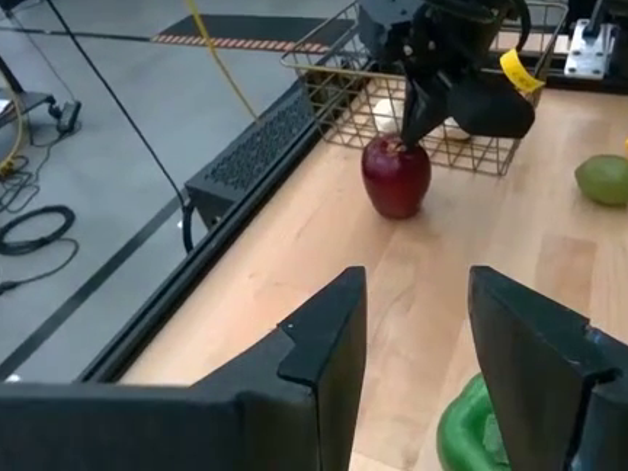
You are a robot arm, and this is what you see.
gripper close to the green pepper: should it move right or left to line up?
right
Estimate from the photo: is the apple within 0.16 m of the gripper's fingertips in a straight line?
no
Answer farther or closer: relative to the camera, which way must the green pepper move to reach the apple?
farther
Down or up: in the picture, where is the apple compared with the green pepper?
up
